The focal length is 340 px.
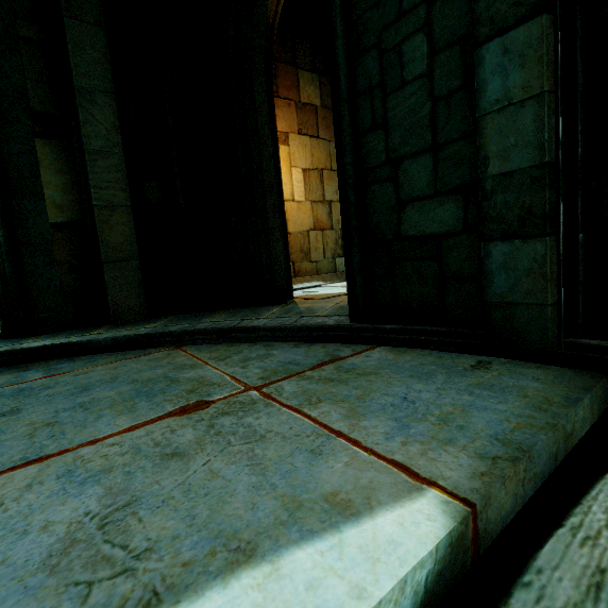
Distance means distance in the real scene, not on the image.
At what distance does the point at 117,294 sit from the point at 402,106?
4464 millimetres

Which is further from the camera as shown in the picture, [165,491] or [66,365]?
[66,365]

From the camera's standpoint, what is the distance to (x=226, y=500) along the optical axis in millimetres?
1137

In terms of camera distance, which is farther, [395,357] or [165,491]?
[395,357]

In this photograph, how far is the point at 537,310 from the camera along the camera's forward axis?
2033mm

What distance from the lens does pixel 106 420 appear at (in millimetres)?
1857

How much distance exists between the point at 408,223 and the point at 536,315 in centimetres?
114

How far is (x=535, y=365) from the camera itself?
2035 millimetres

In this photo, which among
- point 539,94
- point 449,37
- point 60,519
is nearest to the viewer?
point 60,519

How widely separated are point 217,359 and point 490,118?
8.48 feet

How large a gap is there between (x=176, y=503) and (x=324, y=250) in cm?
766

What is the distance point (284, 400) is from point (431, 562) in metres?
1.10

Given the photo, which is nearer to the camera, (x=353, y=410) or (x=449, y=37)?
(x=353, y=410)

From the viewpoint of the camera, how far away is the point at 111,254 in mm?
4921

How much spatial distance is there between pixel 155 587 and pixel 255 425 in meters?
0.79

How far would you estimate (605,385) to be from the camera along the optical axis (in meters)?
1.77

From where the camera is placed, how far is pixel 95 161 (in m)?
4.74

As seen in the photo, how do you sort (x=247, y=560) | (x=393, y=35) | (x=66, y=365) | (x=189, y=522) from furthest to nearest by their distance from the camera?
(x=66, y=365) → (x=393, y=35) → (x=189, y=522) → (x=247, y=560)

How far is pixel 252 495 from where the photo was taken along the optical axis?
1145 millimetres

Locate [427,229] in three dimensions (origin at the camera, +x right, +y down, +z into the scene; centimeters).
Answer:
(96, -58, 260)

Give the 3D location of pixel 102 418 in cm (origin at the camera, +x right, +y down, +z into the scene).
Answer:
(-110, 63, 189)

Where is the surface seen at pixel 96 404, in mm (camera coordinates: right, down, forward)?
(-1266, 612, 2103)

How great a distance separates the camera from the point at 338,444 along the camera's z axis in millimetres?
1395
